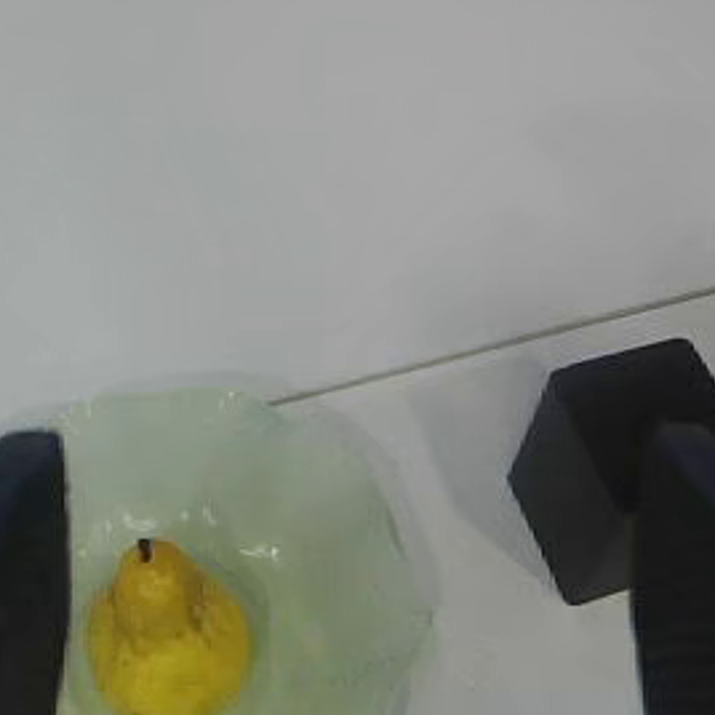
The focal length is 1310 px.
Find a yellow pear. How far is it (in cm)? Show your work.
Position in the image: (169, 633)
Opposite edges: (101, 590), (230, 701)
Size in pixels = √((230 − 101)² + (701 − 590)²) = 170 px
Physical size ≈ 7.2 cm
Distance = focal length × physical size / size in pixels = 1310 × 7.2 / 170 = 55.5 cm
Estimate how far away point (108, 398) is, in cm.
63.7
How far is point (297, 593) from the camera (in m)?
0.624
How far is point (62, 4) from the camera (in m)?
0.876
